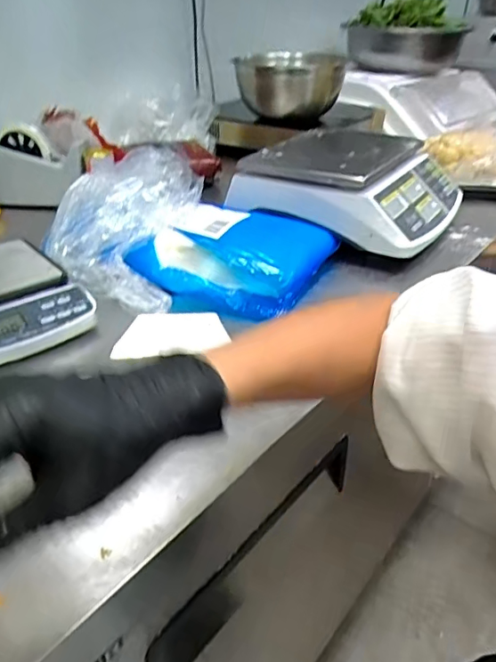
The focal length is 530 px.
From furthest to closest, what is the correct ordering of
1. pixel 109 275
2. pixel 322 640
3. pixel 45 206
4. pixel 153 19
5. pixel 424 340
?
pixel 153 19 > pixel 322 640 > pixel 45 206 > pixel 109 275 > pixel 424 340

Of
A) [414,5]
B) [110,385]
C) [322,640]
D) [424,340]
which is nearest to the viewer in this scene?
[110,385]

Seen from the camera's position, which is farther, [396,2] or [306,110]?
[396,2]

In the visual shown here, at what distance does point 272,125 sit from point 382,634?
1.048m

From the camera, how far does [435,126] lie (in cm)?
133.8

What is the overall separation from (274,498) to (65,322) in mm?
670

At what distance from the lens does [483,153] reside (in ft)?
3.091

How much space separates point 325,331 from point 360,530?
0.872 metres

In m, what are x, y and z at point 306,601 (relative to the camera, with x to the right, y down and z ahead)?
(0.115, 0.531, 1.048)

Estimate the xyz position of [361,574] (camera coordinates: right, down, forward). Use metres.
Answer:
(0.228, 0.491, 1.080)

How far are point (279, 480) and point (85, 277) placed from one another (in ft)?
2.089

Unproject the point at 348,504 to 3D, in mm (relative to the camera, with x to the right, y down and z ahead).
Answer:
(207, 358, 1102)

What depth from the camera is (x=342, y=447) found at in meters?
0.609

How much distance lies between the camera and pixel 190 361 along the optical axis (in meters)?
0.294

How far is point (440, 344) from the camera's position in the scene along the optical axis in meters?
0.338

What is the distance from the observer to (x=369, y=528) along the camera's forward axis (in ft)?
3.614

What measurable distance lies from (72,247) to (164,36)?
2.486 feet

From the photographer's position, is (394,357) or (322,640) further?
(322,640)

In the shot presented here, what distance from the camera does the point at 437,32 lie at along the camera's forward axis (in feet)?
4.266

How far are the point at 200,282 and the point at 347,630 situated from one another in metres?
0.814

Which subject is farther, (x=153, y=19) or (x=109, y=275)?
(x=153, y=19)

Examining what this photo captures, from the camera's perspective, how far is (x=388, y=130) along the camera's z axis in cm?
133.1

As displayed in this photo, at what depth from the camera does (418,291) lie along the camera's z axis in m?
0.372
